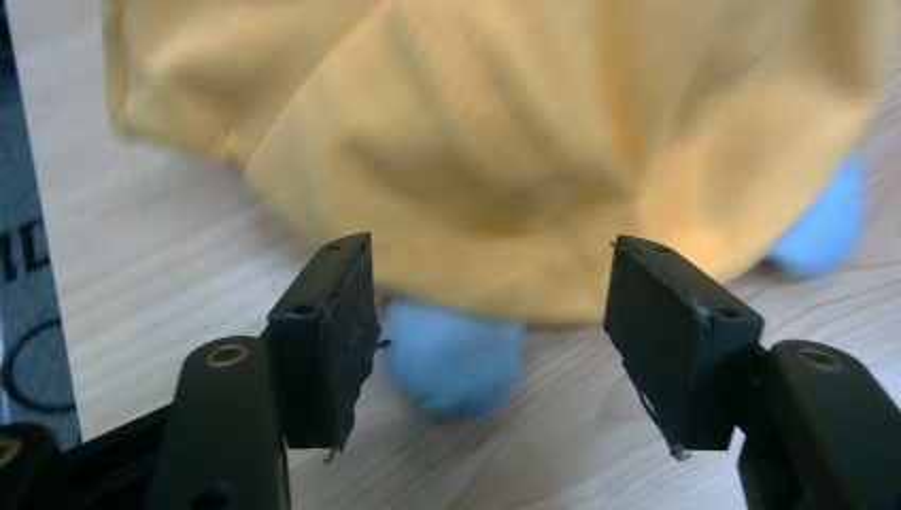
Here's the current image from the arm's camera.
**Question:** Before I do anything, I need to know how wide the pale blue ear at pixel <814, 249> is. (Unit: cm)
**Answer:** 1.8 cm

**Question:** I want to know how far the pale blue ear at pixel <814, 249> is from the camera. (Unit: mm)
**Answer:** 152 mm

